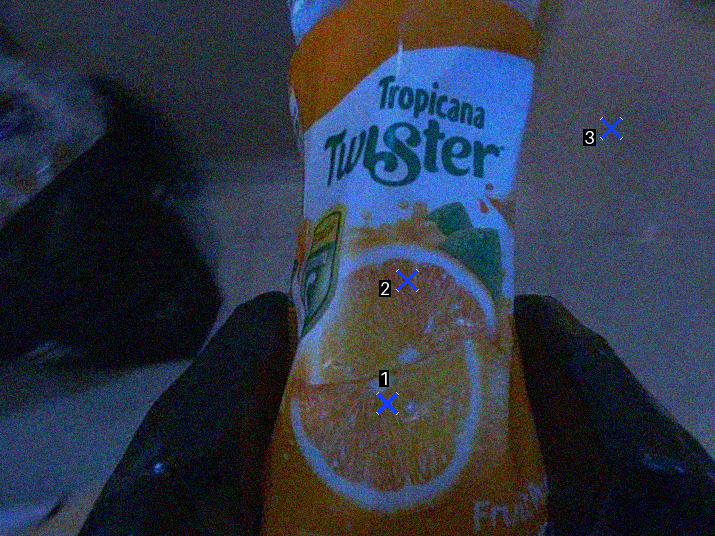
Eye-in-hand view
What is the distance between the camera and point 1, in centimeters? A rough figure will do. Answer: 7
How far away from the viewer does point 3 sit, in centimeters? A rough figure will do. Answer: 85
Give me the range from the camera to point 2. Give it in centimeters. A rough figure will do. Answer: 7
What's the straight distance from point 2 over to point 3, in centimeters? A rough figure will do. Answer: 95
